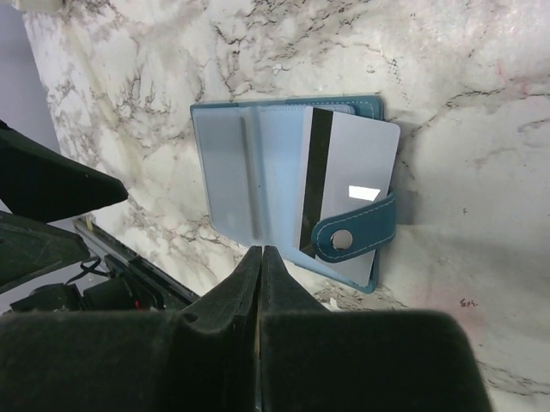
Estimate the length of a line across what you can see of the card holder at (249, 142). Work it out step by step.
Real span ~ 9.9 cm
Edges: (287, 100), (287, 258)
Span in the image = 258 - 100 = 158 px
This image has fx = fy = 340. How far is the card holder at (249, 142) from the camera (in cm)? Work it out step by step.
Depth = focal length * real span / span in the image = 340 * 9.9 / 158 = 21.3 cm
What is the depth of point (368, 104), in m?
0.156
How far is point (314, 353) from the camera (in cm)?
3.1
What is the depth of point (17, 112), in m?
0.605
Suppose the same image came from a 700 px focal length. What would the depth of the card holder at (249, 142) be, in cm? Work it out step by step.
Depth = focal length * real span / span in the image = 700 * 9.9 / 158 = 43.9 cm
